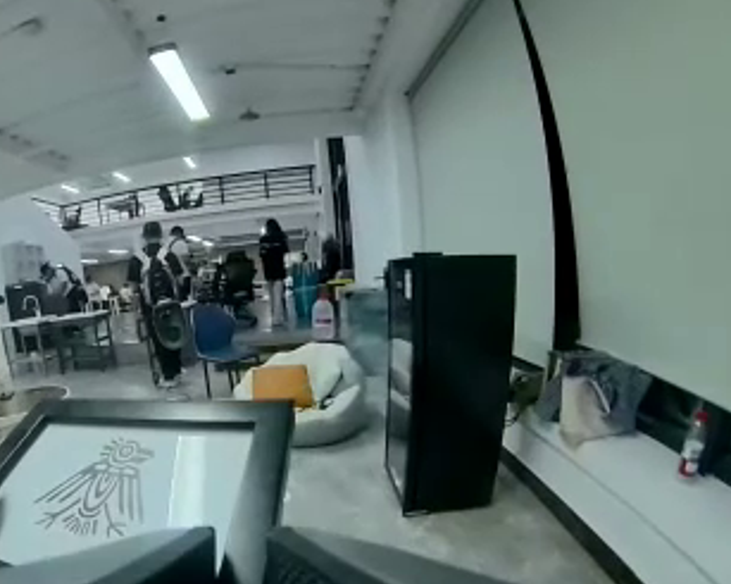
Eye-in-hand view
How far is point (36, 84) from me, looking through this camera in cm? 192 centimetres.
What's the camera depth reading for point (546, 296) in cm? 179 centimetres.
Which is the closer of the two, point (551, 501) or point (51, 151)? Point (551, 501).
